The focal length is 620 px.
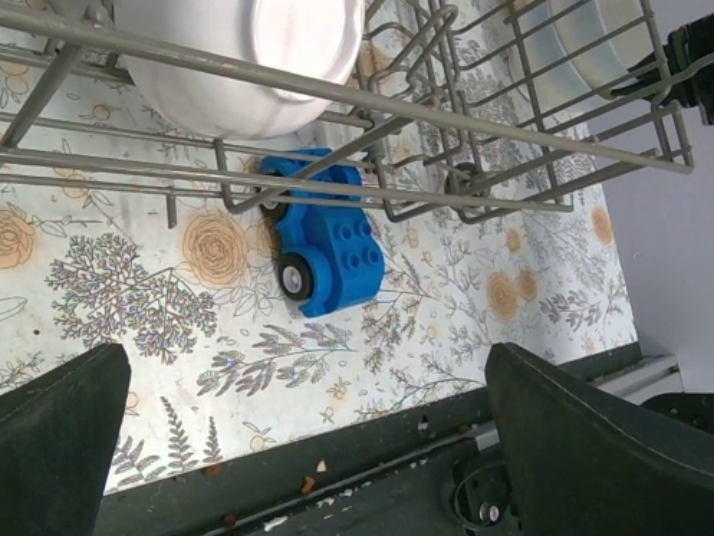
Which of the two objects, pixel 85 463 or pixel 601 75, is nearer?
pixel 85 463

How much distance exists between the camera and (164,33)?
21.9 centimetres

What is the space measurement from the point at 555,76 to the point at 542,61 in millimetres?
19

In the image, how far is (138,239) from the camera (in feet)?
0.971

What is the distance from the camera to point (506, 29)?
0.605 meters

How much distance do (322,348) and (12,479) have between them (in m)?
0.275

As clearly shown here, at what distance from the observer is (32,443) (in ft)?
0.312

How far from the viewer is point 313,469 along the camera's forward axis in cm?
34.3

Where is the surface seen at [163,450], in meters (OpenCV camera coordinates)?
(-0.091, 0.085, 0.282)

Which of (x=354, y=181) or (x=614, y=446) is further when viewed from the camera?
(x=354, y=181)

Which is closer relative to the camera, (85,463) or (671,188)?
(85,463)

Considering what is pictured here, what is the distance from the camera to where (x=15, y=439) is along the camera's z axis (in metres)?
0.090

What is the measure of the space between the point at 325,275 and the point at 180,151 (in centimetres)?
10.2

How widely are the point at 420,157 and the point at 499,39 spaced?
0.677ft

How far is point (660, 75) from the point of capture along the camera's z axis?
0.499 meters

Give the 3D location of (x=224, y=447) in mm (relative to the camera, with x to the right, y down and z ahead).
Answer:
(-67, 90, 304)

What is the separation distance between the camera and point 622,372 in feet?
2.070

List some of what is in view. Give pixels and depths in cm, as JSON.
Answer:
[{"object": "blue toy car", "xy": [325, 229], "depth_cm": 33.5}]
